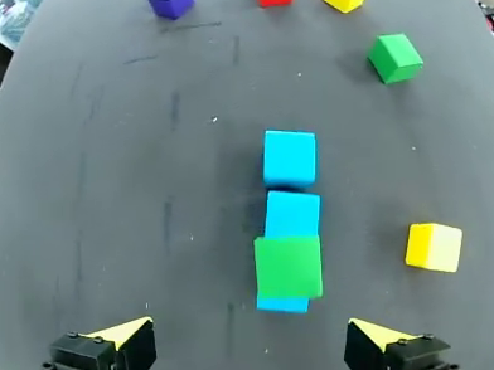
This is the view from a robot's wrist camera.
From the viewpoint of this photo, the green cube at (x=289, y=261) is 12 centimeters away.
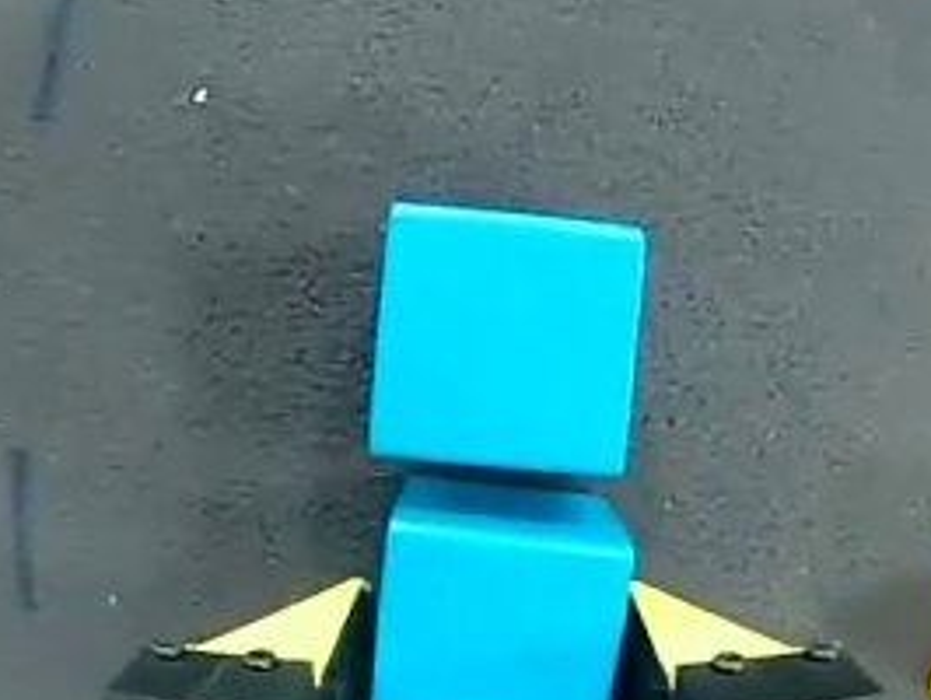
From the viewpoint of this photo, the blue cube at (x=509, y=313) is 8 centimeters away.
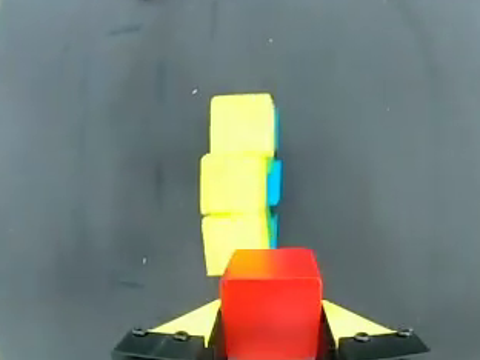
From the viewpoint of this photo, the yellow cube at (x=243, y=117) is 16 centimeters away.
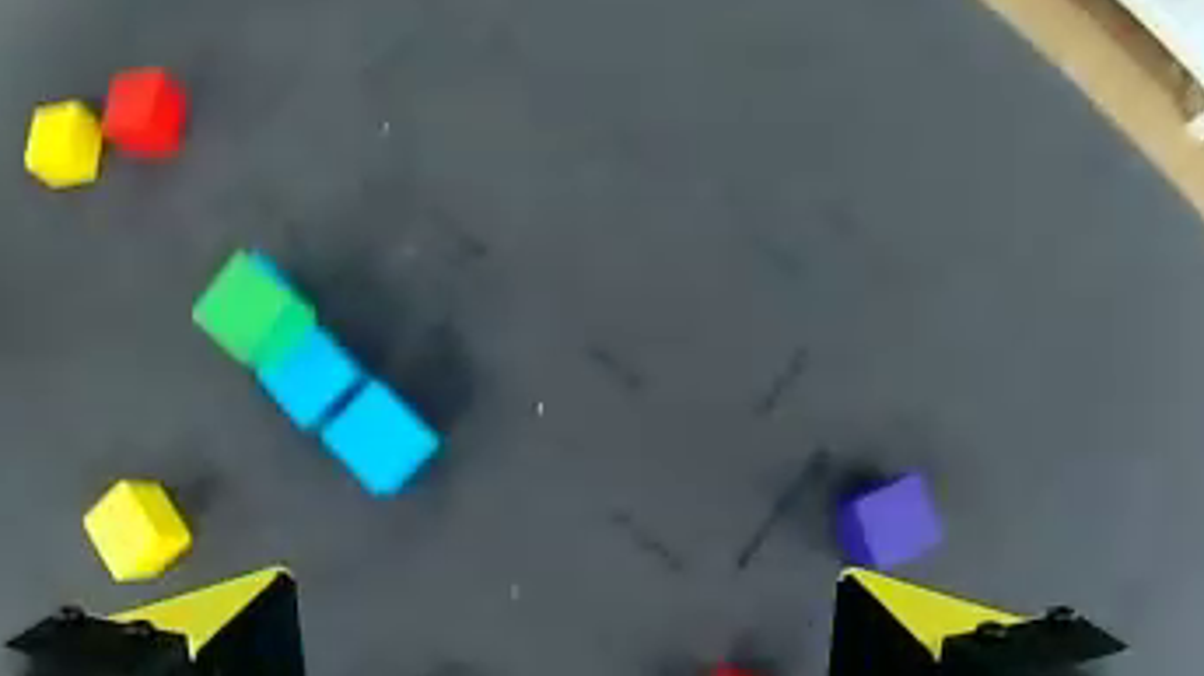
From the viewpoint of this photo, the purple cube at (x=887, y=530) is 26 centimeters away.
